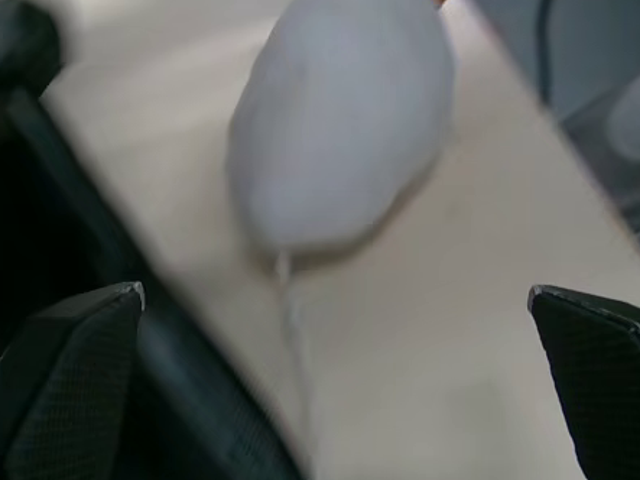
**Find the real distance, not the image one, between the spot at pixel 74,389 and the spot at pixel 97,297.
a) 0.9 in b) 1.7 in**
a

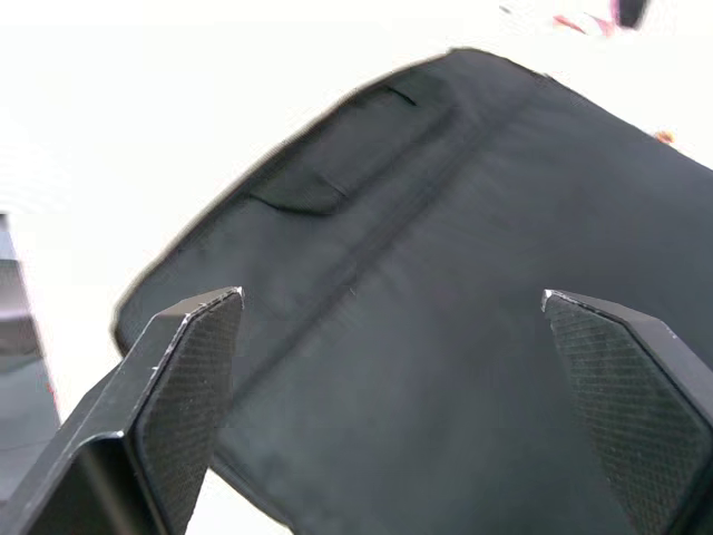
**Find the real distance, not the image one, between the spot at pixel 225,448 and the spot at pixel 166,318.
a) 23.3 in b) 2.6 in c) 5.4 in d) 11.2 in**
c

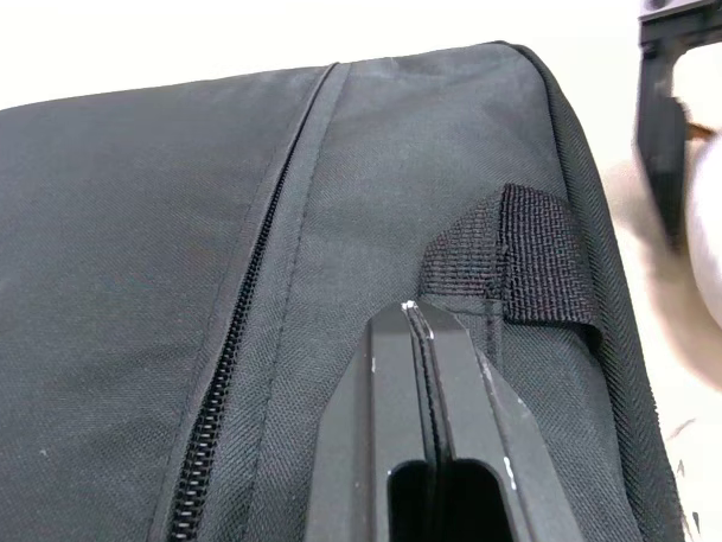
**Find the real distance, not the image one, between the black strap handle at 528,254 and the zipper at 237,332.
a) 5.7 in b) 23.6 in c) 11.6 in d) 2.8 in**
d

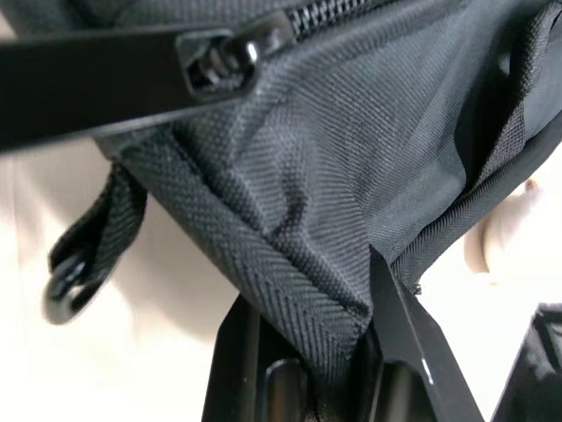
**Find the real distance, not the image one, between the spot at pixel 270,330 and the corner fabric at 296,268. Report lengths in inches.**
0.4 in

